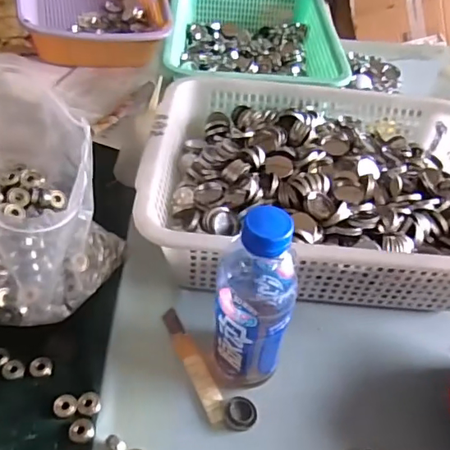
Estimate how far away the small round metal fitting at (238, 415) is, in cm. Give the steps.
Endpoints: (240, 396), (240, 431)
Actual size ≈ 3.4 cm
Size in the image = 431 − 396 = 35 px
Focal length ≈ 510 px
Depth = focal length × actual size ÷ size in the image = 510 × 3.4 ÷ 35 = 49.5 cm
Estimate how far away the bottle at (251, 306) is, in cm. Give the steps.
Endpoints: (260, 205), (252, 386)
Actual size ≈ 16.5 cm
Size in the image = √((260 − 252)² + (386 − 205)²) = 181 px
Depth = focal length × actual size ÷ size in the image = 510 × 16.5 ÷ 181 = 46.5 cm
